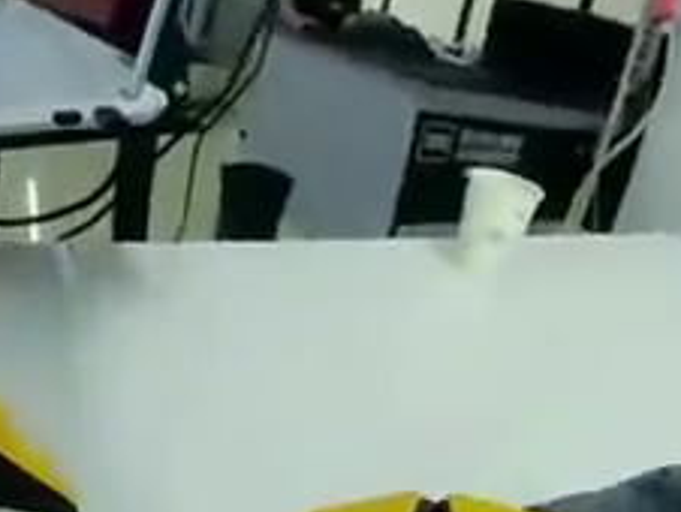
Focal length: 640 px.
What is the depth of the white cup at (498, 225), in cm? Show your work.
Real span ~ 8.5 cm
Opposite edges: (493, 264), (507, 172)
Span in the image = sqrt((507 - 493)**2 + (264 - 172)**2) = 93 px
Distance from the camera = focal length * real span / span in the image = 640 * 8.5 / 93 = 58.5 cm
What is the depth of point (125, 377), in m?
0.314
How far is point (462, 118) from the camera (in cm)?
216.5
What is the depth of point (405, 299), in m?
0.498
